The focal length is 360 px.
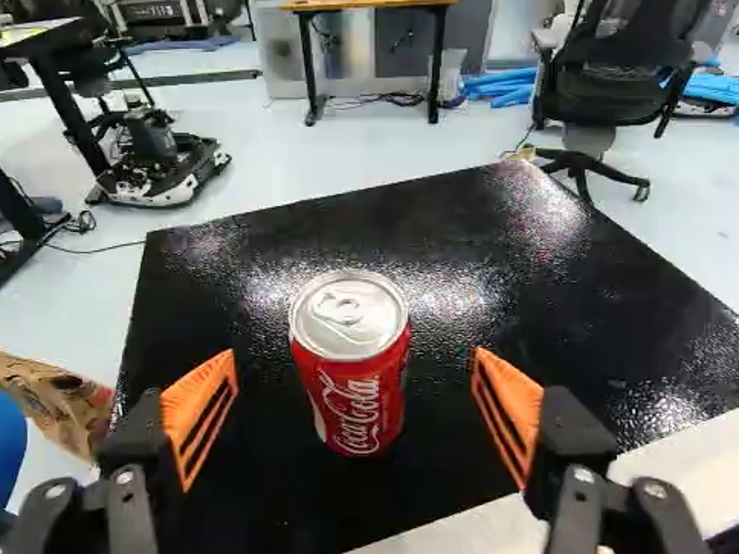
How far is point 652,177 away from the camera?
2008 millimetres

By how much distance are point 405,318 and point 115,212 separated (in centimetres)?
220.3

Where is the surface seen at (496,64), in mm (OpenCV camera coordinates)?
(959, -1604, 2860)

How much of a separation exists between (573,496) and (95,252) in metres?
2.017

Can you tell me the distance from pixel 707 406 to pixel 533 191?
0.260 m

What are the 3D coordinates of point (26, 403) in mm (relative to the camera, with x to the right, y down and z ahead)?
(-901, 333, 891)

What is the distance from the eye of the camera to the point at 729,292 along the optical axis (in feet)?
4.647

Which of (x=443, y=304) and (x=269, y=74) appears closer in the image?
(x=443, y=304)

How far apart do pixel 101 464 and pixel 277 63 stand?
3.342 m

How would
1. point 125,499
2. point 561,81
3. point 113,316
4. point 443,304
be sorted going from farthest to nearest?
1. point 561,81
2. point 113,316
3. point 443,304
4. point 125,499

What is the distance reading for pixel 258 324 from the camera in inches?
11.52

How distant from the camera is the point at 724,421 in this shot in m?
0.228

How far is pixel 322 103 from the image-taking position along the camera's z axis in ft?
9.548

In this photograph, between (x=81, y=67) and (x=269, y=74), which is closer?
(x=81, y=67)

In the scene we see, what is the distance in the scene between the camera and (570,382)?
0.822 ft

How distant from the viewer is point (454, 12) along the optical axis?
2.607m

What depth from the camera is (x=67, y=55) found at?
6.555 feet

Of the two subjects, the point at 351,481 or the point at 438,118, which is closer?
the point at 351,481

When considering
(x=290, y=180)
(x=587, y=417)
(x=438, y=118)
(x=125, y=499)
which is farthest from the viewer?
(x=438, y=118)

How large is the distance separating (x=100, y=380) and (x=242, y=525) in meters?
1.262

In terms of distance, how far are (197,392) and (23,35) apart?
198.6 centimetres

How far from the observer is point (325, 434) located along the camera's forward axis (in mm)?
203

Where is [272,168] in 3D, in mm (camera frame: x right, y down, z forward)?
(-579, -643, 2167)
